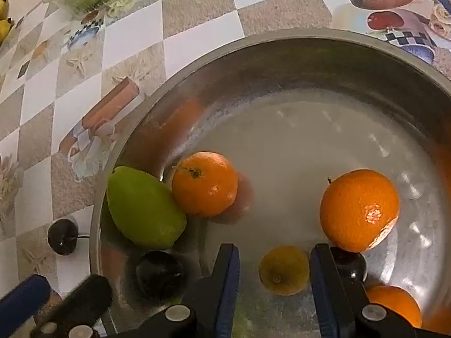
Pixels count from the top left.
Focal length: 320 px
- With fingers that open to 2 cm, is the smaller tangerine at (205, 179) narrow enough for the gripper to close around it? True or false?
- False.
- which way does the dark fruit at (158, 273) move in the image to get to the green mango at (144, 212), up or down?
- Up.
- Picture-wise, does getting the dark fruit at (158, 273) to the smaller tangerine at (205, 179) require moving it down or up?
- Up.
- which direction does the green mango at (144, 212) have to move sideways to be centered in the pic?
- Right.
